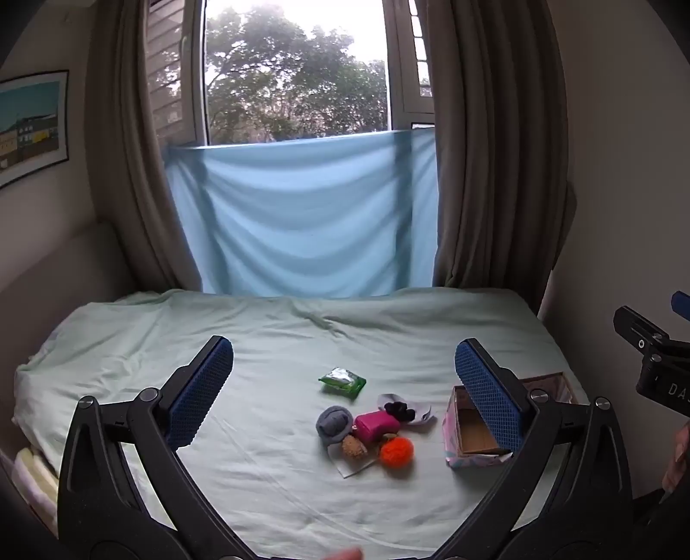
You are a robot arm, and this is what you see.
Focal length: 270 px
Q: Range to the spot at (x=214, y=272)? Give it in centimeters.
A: It's 129.4 centimeters away.
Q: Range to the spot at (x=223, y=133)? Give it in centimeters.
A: It's 102.0 centimeters away.
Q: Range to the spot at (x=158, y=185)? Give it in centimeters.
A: It's 93.5 centimeters away.
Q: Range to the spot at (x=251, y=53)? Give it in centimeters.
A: It's 84.5 centimeters away.
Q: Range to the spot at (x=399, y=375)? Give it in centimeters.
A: It's 68.0 centimeters away.
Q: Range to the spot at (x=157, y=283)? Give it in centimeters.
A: It's 111.0 centimeters away.
